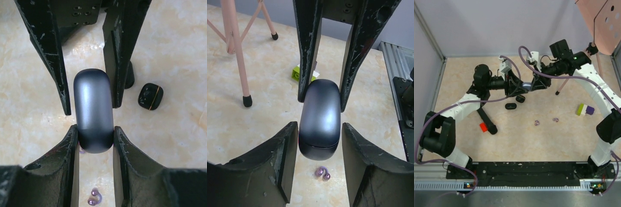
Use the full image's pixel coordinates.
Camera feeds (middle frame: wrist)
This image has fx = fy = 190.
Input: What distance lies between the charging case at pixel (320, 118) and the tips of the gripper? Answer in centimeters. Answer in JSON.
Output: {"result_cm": 3.3}
